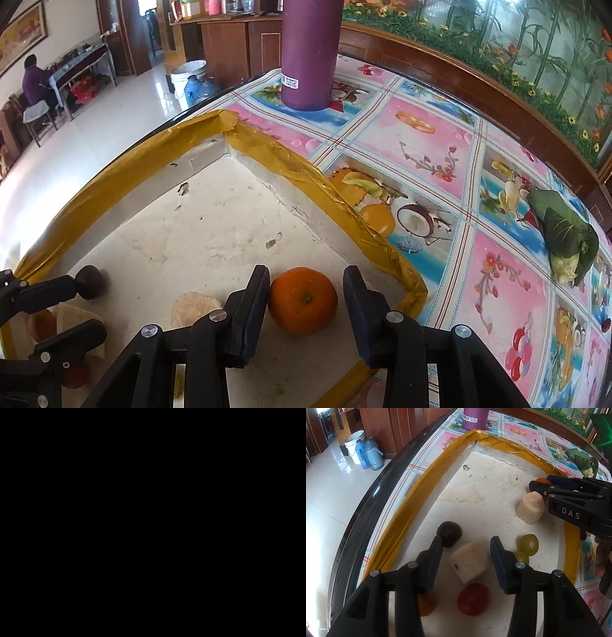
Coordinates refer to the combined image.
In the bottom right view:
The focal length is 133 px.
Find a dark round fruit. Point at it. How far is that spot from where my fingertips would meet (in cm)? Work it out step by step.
Where the fingertips would meet: pixel (465, 540), depth ≈ 13.1 cm
Dark round fruit: pixel (449, 534), depth ≈ 12.6 cm
Forward = object depth - fingertip depth = 12.6 - 13.1 = -0.5 cm
Right of the fingertips ≈ -1.5 cm
Down from the fingertips ≈ -0.7 cm
Straight-line distance = √(forward² + right² + down²) = √((-0.5)² + (-1.5)² + (-0.7)²) = 1.7 cm
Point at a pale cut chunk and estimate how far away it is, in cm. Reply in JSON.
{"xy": [470, 563], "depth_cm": 9.9}
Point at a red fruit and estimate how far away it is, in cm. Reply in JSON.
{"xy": [474, 598], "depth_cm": 8.9}
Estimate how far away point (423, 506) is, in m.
0.14
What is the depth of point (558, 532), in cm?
15.8
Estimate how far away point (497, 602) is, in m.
0.11
